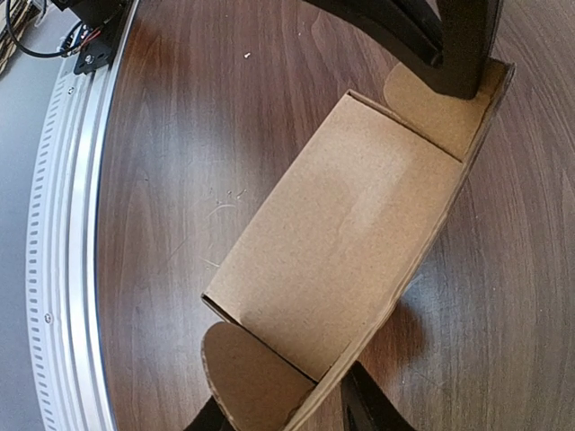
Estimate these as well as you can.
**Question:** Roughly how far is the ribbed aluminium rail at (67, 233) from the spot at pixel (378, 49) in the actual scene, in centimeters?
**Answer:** 36.1 cm

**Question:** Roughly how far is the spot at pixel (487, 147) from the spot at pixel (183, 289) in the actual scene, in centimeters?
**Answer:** 27.7 cm

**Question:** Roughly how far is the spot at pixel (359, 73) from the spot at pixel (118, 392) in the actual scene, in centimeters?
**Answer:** 36.8 cm

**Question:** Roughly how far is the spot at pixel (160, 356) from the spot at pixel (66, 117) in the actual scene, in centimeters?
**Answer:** 30.3 cm

